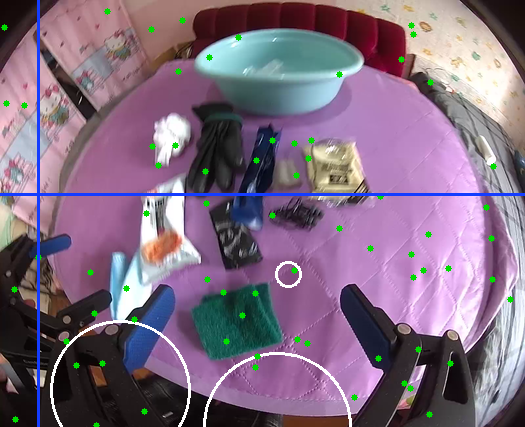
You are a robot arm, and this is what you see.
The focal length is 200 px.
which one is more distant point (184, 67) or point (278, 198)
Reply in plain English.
Given point (184, 67) and point (278, 198), the farther one from the lens is point (184, 67).

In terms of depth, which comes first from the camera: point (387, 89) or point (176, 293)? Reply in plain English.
Between point (387, 89) and point (176, 293), the one that comes first in depth is point (176, 293).

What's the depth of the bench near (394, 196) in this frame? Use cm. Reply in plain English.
As far as I can tell, the bench near (394, 196) is 20.6 cm from the camera.

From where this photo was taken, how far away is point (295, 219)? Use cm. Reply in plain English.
Point (295, 219) sits 20.8 cm from the camera.

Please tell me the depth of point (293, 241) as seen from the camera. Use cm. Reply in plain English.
Measured from the camera, point (293, 241) is 20.8 cm away.

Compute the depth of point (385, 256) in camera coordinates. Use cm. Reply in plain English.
Looking through the camera, point (385, 256) is about 18.4 cm away.

